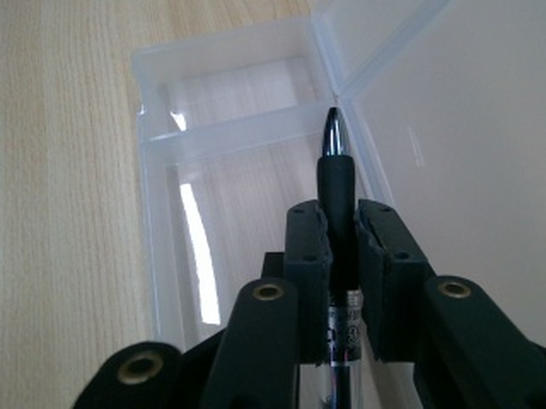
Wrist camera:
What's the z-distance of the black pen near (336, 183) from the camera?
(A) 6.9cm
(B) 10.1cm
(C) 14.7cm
B
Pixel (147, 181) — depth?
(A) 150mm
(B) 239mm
A
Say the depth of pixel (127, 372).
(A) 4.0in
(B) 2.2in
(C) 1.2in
B
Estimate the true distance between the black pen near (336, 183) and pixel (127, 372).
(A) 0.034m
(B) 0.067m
B
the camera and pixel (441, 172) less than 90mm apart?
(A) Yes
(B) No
B
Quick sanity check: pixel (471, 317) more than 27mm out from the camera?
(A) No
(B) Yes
B
